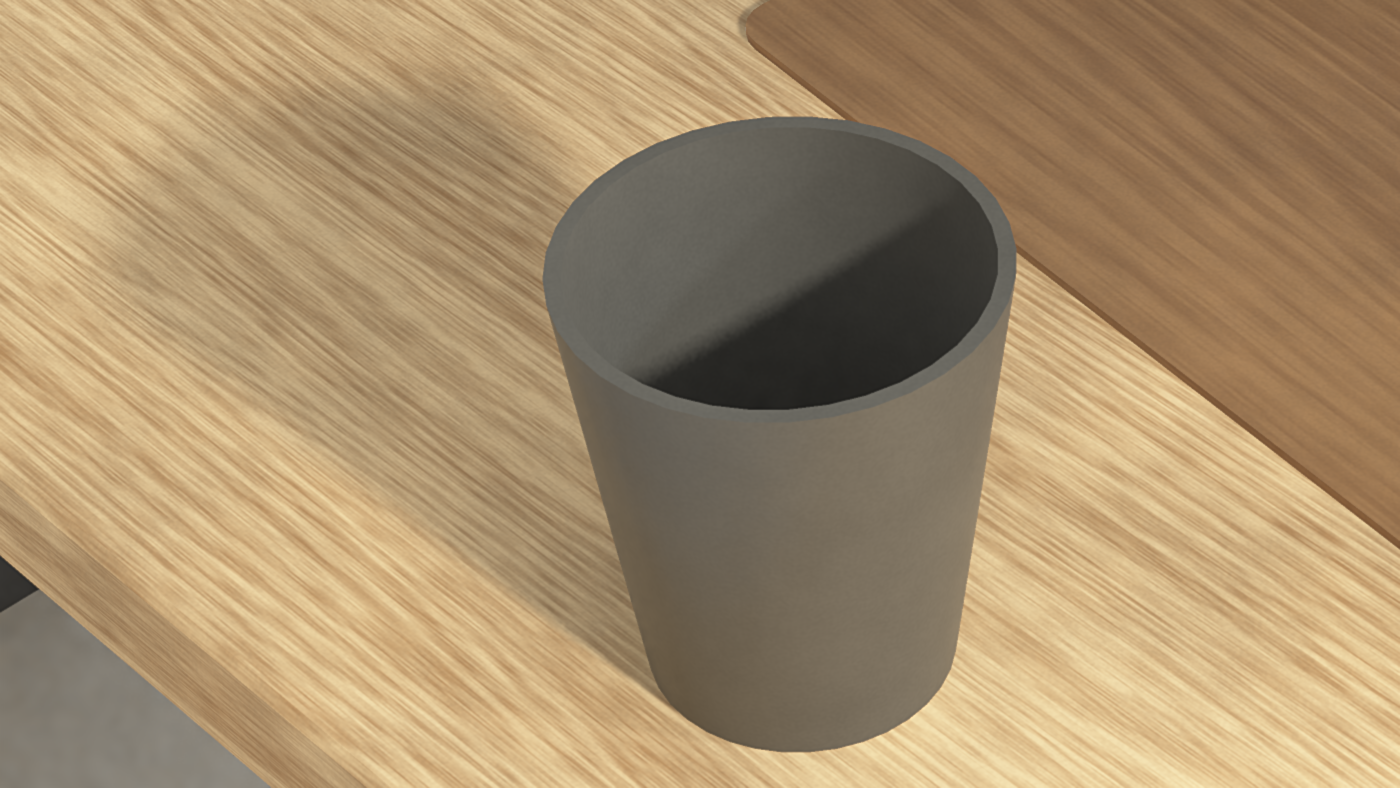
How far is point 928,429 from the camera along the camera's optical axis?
75.7cm

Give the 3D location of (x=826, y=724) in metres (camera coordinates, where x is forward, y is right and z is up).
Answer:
(0.804, 0.022, -0.056)

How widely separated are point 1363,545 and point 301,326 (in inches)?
8.20

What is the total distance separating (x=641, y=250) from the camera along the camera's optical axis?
0.801m

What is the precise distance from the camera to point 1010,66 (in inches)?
37.24

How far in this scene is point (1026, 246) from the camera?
904 mm

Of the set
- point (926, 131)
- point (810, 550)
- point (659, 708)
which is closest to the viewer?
point (810, 550)

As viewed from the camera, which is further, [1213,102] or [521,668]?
[1213,102]

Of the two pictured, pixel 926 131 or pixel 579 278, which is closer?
pixel 579 278

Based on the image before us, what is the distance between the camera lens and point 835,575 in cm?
77.4

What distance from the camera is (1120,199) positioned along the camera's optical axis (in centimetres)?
91.3

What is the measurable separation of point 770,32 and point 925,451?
21.6cm

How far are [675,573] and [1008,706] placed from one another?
0.071 m

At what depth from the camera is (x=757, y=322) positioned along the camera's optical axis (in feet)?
2.691

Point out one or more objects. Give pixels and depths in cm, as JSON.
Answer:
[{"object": "cup", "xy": [802, 511], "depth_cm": 76.0}]

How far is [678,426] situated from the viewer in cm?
75.0

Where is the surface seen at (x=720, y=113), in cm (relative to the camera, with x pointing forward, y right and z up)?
(94.3, 0.4, 5.6)

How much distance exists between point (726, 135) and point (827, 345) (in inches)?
1.82
